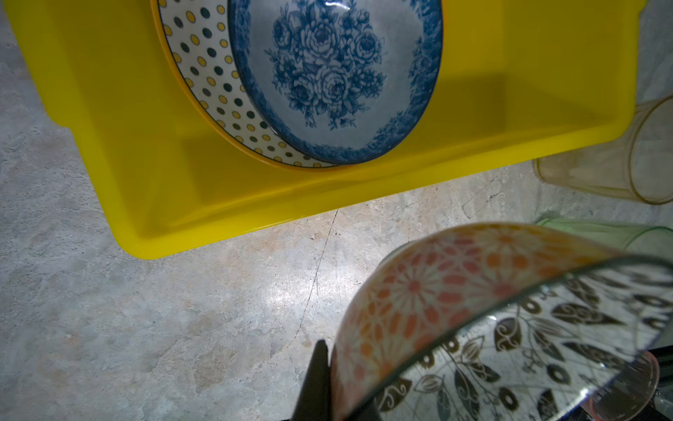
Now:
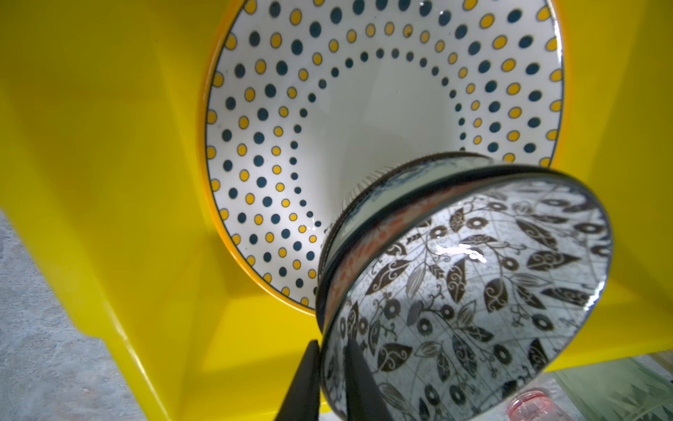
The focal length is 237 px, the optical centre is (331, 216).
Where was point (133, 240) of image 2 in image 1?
[100, 67]
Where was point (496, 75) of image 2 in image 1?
out of view
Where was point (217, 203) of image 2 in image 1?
[170, 46]
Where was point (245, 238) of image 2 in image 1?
[198, 88]
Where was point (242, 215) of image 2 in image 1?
[194, 70]
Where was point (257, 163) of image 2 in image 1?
[205, 34]
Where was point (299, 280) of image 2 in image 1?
[253, 137]
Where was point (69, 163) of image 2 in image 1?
out of view
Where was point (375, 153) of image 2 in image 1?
hidden
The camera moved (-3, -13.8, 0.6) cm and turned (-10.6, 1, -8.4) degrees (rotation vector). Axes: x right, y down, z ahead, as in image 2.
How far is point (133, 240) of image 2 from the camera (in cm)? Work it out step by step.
Same point in image 1: (100, 67)
Lens distortion: small, but non-square pixels can throw off triangulation
Estimated depth ≈ 11.3 cm
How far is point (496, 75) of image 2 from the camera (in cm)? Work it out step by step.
Same point in image 1: out of view, so can't triangulate
Estimated depth ≈ 13.9 cm
